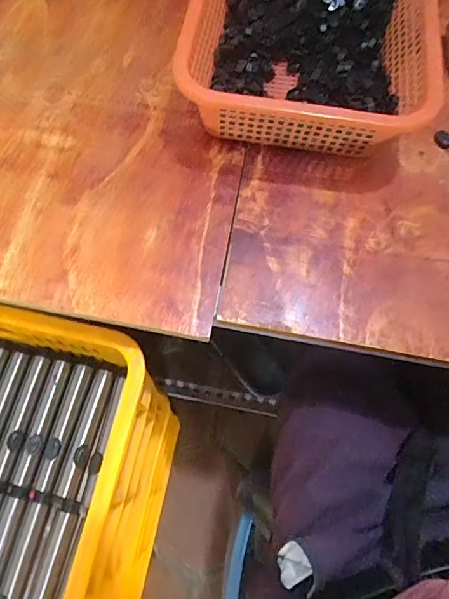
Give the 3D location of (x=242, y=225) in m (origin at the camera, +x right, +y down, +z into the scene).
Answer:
(0.019, -0.078, 0.467)

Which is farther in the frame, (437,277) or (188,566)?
(188,566)

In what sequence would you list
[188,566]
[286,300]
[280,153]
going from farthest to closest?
[188,566] → [280,153] → [286,300]

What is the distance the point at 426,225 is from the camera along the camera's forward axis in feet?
1.544

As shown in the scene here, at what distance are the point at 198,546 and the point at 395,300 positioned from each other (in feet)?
2.586

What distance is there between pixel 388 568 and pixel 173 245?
13.51 inches

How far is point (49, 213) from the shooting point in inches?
17.82

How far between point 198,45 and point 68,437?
448 millimetres

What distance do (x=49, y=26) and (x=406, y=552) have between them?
70.0 centimetres

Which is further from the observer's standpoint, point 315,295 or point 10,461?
point 10,461

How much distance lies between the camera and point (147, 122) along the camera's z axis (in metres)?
0.501

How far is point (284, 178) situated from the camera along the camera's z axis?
1.607ft

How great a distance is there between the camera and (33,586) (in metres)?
0.475

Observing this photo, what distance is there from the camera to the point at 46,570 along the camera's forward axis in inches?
18.87

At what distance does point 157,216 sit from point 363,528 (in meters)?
0.359

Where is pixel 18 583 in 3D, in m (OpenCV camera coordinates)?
(-0.211, 0.287, 0.477)

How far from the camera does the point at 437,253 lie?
45.8 centimetres

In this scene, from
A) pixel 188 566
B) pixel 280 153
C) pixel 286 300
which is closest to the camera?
pixel 286 300

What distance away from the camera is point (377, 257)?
17.99 inches

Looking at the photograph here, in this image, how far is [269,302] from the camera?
0.439m

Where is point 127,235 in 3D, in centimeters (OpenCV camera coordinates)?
(-9.8, -6.6, 45.1)

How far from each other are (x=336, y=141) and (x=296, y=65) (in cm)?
13.2

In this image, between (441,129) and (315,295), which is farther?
(441,129)
